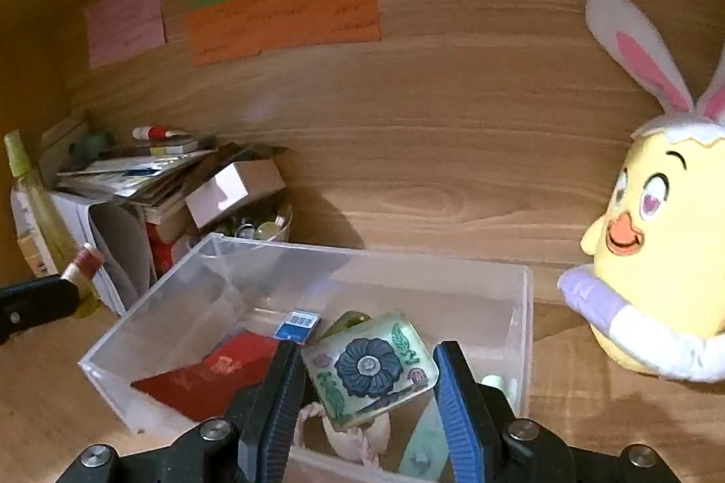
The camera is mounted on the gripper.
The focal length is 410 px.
**Teleop here, how wide is the dark flower @ (370, 367) so I can set the jaws? Report lengths in cm.**
roughly 1.8 cm

**which one closer to camera, the dark flower @ (370, 367) or the yellow chick plush @ (681, 242)?**
the dark flower

